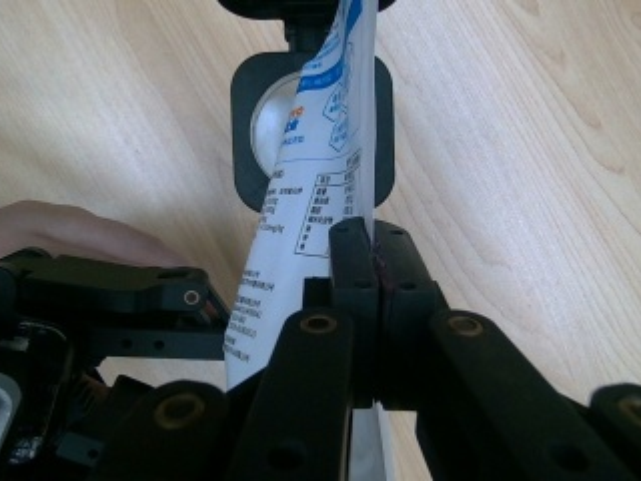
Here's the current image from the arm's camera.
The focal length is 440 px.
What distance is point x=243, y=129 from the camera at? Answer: ~196 millimeters.
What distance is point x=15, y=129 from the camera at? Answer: ~279 millimeters.
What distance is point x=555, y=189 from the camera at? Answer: ~278 millimeters.
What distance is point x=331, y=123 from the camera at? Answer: ~145 millimeters.
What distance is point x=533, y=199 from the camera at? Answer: ~278 millimeters.
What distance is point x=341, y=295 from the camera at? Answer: ~80 millimeters.
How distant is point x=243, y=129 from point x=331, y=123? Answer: ~65 millimeters.
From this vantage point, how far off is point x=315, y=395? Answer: ~57 millimeters.
